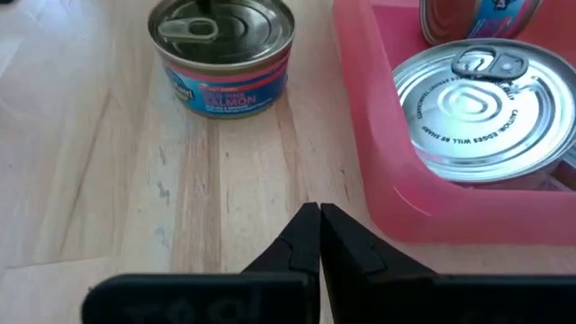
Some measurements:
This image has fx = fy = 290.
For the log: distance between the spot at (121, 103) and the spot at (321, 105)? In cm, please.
13.2
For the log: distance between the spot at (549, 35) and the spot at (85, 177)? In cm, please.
34.9
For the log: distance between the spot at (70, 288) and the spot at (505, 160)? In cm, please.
19.6
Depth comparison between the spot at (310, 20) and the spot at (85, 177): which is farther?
spot at (310, 20)
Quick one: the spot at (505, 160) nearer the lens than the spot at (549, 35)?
Yep.
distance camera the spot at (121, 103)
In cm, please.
18.6
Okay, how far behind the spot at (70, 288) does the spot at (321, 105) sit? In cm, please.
7.7
